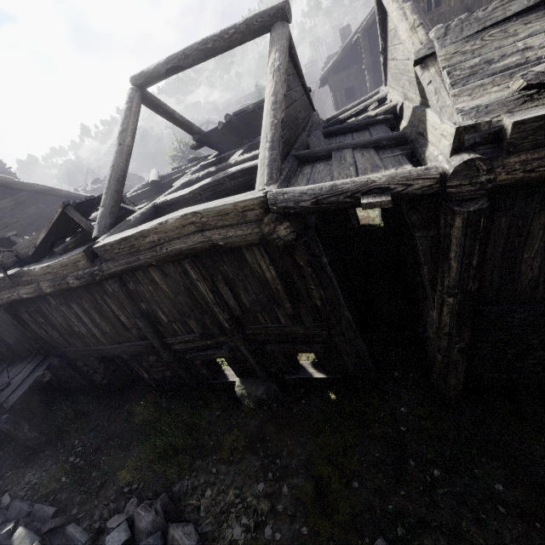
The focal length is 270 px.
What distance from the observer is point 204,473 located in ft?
20.0

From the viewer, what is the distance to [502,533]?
410 cm

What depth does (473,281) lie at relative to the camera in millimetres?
4156

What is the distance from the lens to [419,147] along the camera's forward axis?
192 inches

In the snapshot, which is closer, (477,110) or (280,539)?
(477,110)

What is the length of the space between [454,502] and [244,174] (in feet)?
24.7

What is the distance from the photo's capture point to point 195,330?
6.94 metres

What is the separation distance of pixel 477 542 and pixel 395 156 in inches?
247

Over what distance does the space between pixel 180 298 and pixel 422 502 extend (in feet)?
19.6

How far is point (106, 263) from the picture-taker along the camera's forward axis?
6.26 m

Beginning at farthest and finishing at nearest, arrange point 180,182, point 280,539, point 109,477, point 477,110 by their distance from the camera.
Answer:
point 180,182 > point 109,477 > point 280,539 > point 477,110

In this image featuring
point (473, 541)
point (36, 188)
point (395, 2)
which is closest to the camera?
point (473, 541)

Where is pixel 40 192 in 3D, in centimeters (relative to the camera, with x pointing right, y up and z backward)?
(-1082, 371, -1270)

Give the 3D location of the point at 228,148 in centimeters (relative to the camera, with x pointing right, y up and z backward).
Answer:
(-209, 590, -1297)

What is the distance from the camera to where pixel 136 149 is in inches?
2242

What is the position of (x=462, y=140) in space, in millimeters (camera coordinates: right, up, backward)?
(2528, 1747, -3619)

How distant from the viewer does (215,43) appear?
7.04 m

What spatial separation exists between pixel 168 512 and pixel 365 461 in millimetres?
4111

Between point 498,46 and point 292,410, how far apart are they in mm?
7590

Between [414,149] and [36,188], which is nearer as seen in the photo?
[414,149]

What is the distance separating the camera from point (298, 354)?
26.7 feet

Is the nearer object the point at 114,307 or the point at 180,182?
the point at 114,307

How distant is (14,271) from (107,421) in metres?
5.15
